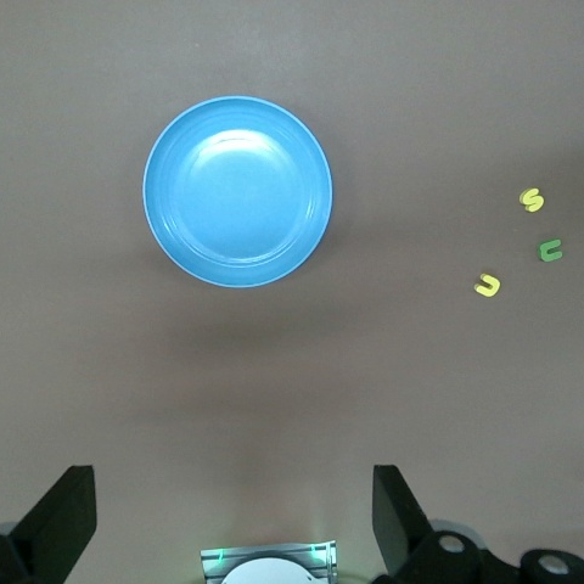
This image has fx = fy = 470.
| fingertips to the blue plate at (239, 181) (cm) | 39.0 |
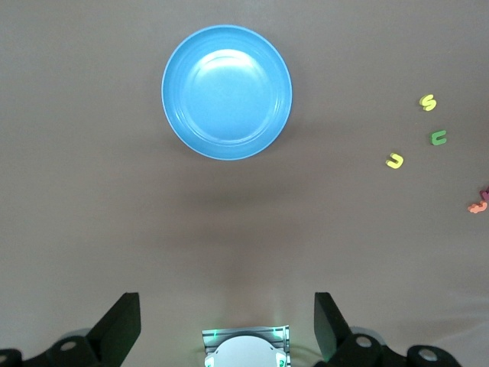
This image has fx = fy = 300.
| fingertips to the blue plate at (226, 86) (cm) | 36.9 |
